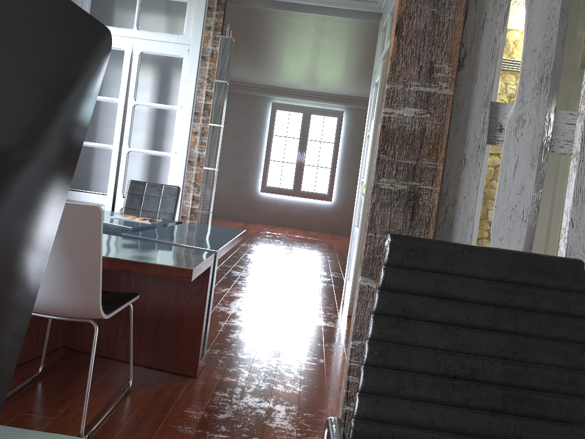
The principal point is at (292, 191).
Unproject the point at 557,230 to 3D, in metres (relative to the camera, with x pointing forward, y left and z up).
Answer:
(3.70, -1.94, -0.28)

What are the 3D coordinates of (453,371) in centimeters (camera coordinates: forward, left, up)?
(102, -32, -36)

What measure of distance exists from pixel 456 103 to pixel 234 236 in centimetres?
231

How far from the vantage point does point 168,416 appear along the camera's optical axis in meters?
2.22

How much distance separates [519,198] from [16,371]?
240 centimetres

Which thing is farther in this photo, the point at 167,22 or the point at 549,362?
the point at 167,22

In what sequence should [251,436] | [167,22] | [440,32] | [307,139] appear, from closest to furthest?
[440,32], [251,436], [167,22], [307,139]

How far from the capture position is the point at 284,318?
4.00 metres

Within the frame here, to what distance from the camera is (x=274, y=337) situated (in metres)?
3.49

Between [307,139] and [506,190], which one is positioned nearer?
[506,190]

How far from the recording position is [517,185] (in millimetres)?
1383

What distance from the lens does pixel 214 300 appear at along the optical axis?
4.23 metres

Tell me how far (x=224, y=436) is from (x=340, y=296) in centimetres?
301

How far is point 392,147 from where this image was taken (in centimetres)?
135

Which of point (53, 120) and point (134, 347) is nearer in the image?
point (53, 120)

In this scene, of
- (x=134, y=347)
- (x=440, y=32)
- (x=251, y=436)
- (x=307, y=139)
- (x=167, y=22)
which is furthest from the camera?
(x=307, y=139)

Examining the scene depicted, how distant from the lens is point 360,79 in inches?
357

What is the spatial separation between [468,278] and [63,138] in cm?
91

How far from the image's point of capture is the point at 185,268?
222cm

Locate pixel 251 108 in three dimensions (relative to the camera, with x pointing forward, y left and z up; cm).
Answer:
(1116, 90, 182)

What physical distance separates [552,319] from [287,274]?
4.81 metres

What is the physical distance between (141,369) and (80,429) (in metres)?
0.76

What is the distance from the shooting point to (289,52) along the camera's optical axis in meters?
7.80
